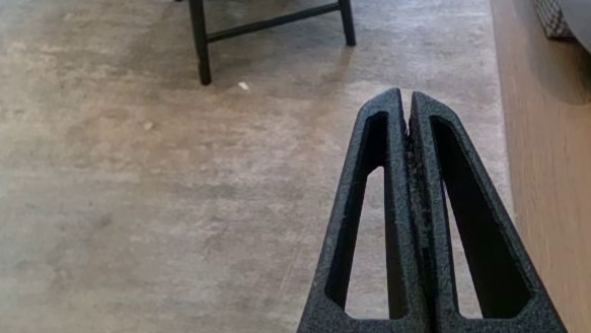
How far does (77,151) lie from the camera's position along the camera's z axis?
5.116 ft

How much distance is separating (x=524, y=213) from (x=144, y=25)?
44.29 inches

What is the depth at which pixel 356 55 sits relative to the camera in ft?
5.574

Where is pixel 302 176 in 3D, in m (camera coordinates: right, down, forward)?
(0.019, 0.021, 1.463)

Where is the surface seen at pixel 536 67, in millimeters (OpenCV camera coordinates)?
(612, -250, 1624)

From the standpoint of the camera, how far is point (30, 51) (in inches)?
70.96

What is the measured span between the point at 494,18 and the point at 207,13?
0.789 m

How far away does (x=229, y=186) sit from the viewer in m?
1.463

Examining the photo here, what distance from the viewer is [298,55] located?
1715mm

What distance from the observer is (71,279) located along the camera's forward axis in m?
1.347

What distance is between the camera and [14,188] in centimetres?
150.7

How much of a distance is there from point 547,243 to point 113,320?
33.91 inches

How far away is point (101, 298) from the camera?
4.312ft

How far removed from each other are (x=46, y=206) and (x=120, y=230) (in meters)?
0.185

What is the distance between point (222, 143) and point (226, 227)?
0.774 feet

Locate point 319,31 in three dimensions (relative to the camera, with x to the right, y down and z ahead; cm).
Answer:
(6.8, -36.0, 176.8)

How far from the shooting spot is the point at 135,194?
1.468 metres

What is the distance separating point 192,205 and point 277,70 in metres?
0.445
